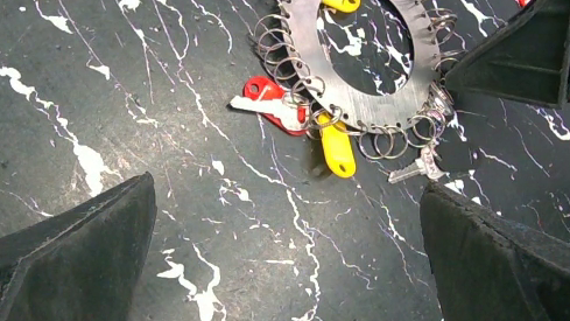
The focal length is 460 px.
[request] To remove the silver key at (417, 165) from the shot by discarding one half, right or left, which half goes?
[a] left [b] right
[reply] [b] right
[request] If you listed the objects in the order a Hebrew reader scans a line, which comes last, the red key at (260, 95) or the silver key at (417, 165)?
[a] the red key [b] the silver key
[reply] [a] the red key
